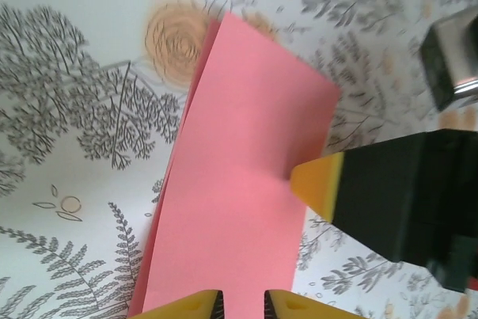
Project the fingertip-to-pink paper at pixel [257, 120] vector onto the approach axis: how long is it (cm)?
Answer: Approximately 10.6 cm.
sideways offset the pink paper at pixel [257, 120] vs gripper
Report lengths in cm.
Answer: 0.9 cm right, roughly.
